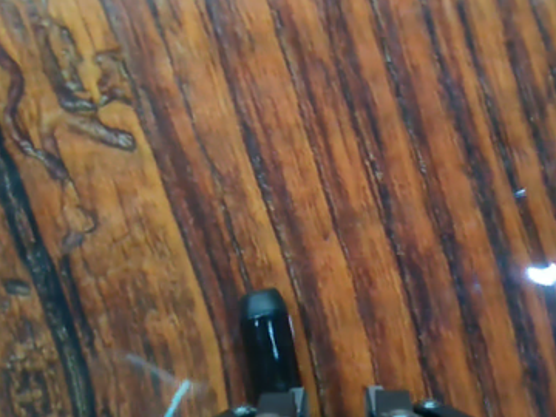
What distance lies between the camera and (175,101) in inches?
11.14

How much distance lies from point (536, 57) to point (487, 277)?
0.096 meters

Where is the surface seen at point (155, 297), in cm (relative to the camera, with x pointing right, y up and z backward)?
(-4.7, -3.4, -27.6)

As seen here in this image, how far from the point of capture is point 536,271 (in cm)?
28.0

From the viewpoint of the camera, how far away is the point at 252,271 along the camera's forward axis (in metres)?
0.278

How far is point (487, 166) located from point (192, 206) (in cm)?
12.2

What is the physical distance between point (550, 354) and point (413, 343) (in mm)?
57

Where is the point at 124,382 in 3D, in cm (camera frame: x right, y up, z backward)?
(-5.8, -6.6, -27.2)

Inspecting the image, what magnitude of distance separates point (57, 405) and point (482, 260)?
0.174 metres

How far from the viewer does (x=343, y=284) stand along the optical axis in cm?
27.8

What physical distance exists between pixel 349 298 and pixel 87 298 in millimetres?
101

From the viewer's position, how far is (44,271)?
0.907 ft

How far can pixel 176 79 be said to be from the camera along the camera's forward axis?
0.284 metres

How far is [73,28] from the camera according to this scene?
0.284m

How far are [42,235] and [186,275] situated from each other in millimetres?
56

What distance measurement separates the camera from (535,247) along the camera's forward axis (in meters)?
0.281

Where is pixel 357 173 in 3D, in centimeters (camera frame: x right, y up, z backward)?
(3.2, 1.4, -28.3)

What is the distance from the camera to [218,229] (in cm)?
27.9
